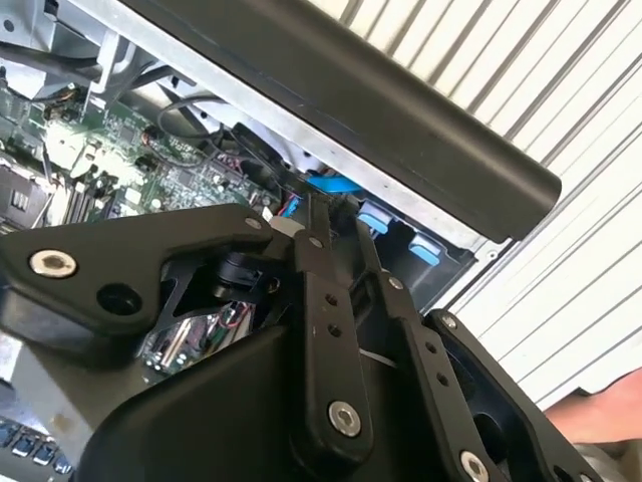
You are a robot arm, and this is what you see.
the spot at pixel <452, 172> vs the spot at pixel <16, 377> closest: The spot at pixel <16, 377>
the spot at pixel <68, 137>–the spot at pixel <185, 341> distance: 0.234 metres
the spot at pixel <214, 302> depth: 0.117 metres
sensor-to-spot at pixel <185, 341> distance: 0.436 metres
